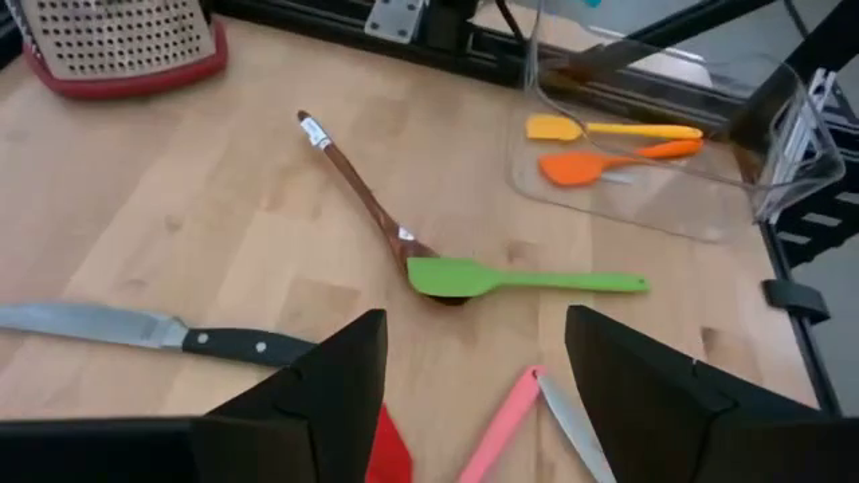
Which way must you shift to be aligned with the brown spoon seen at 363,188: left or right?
Pretty sure it's left.
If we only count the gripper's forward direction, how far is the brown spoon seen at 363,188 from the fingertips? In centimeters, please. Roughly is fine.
Around 25cm forward.
